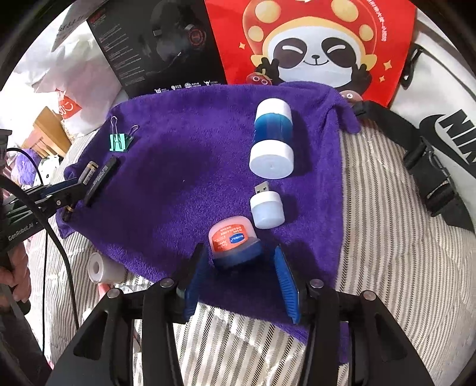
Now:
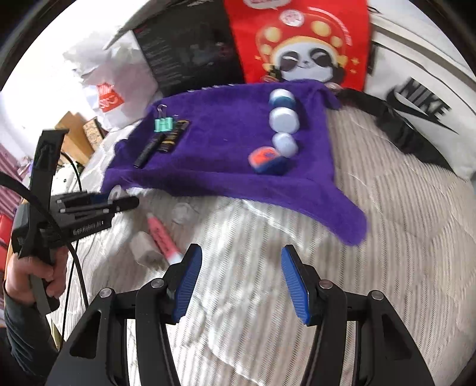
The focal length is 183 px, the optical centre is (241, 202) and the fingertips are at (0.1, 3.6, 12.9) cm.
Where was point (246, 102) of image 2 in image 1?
[222, 114]
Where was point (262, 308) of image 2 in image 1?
out of view
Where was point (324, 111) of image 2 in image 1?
[336, 139]
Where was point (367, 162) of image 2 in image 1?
[386, 235]
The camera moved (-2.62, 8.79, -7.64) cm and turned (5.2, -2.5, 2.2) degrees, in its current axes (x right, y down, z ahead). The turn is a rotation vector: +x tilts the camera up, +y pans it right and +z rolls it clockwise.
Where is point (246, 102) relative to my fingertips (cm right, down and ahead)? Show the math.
In image 1: (222, 114)
Lens distortion: too large to triangulate
Depth ≈ 28.9 cm
Right of the camera ≈ 0.8 cm
Down from the camera ≈ -17.6 cm
Offset = (right, down, depth) − fingertips = (0.8, -17.6, 28.9) − (0.1, 3.6, 12.9) = (0.7, -21.2, 16.0) cm
Is that point where the fingertips would close? no
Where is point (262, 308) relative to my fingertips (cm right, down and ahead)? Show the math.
In image 1: out of view, so can't triangulate
Depth ≈ 14.3 cm
Right of the camera ≈ 1.9 cm
Down from the camera ≈ 9.6 cm
Offset = (right, down, depth) − fingertips = (1.9, 9.6, 14.3) − (0.1, 3.6, 12.9) = (1.8, 6.0, 1.4) cm
Is that point where the fingertips would close? no
